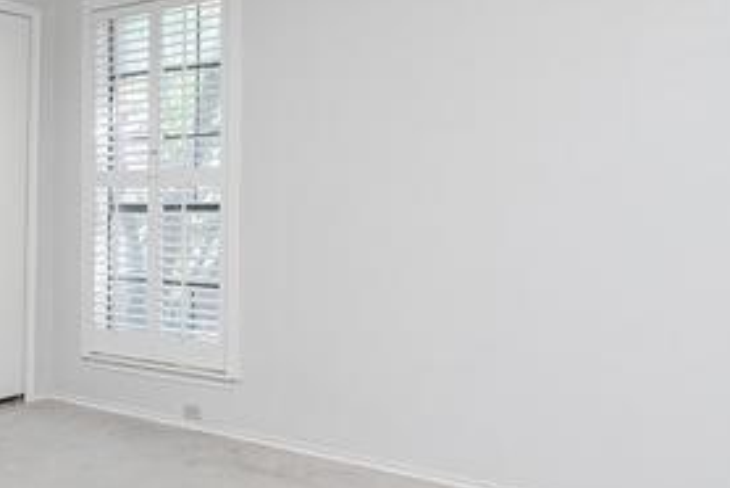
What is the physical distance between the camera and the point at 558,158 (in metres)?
3.28

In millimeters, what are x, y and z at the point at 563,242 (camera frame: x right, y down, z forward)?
(708, -8, 3285)

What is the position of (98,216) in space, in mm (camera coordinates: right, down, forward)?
(-1425, -147, 4409)

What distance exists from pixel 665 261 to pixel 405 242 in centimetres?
99

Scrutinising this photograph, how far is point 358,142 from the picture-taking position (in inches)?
145

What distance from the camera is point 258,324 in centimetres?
395

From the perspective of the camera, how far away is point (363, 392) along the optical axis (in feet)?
12.2

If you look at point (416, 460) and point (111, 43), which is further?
point (111, 43)

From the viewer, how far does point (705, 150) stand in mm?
3030

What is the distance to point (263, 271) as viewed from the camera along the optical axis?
3.93m

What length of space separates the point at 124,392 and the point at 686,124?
2.92m

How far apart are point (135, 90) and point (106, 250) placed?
0.86 meters

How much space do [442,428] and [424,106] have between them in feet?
4.28

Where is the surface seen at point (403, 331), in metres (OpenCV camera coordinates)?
(0.14, 0.36, 3.61)

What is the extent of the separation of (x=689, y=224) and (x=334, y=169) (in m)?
1.41

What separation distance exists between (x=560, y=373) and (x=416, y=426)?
2.11ft

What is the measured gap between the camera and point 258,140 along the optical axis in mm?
3921

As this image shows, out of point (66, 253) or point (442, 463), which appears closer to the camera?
point (442, 463)

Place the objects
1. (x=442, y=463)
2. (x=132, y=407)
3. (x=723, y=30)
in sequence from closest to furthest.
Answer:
(x=723, y=30)
(x=442, y=463)
(x=132, y=407)

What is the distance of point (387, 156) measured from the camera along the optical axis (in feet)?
11.9

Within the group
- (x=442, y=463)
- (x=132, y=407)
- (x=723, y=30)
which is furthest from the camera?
(x=132, y=407)

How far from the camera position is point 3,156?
4.35 m
